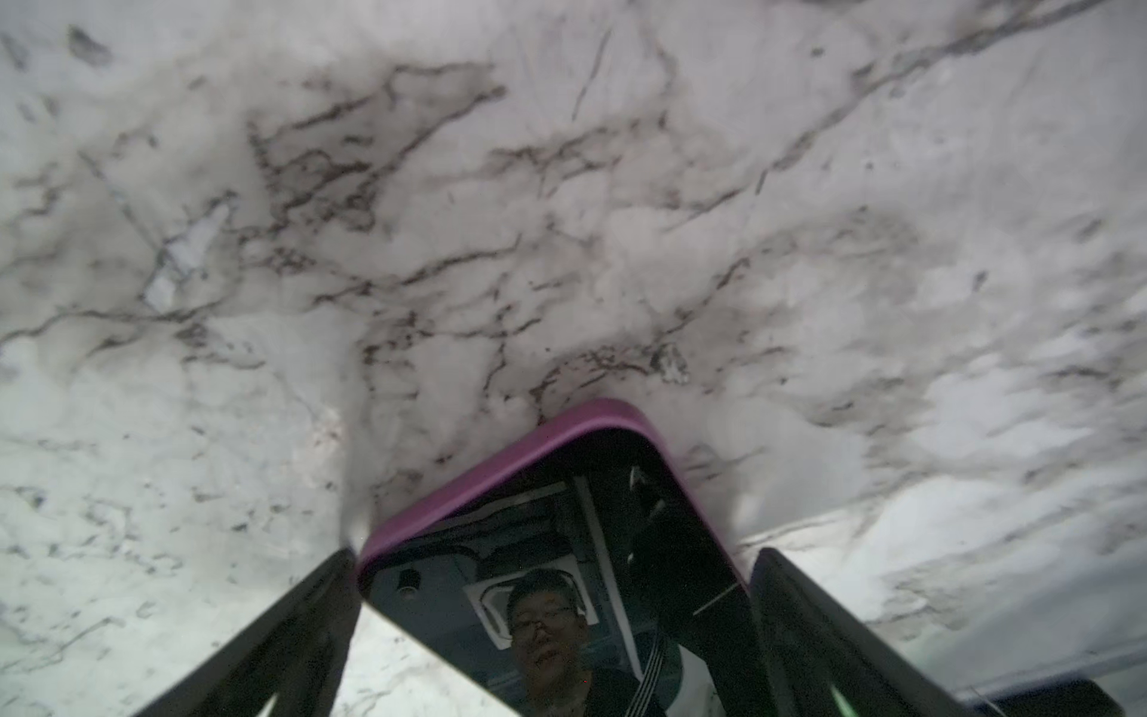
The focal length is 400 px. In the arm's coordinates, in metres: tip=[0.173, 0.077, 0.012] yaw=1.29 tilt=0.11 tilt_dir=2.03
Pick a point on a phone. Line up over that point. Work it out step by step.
Phone: pixel (559, 515)
Going straight down, the gripper lands at: (553, 573)
Error right in the picture ≈ 0.001 m
Error up in the picture ≈ 0.019 m
Picture right, in the arm's axes = (cos(yaw), sin(yaw)) = (cos(1.29), sin(1.29)) = (0.277, 0.961)
Picture up, in the arm's axes = (-sin(yaw), cos(yaw)) = (-0.961, 0.277)
Move = error right · picture right + error up · picture up = 0.001 · (0.277, 0.961) + 0.019 · (-0.961, 0.277) = (-0.018, 0.006) m
New position = tip + move = (0.173, 0.077) + (-0.018, 0.006) = (0.155, 0.083) m
Distance to move = √((-0.018)² + 0.006²) = 0.019 m
Lined up before moving (within 0.02 m)? 0.019 < 0.02, so yes
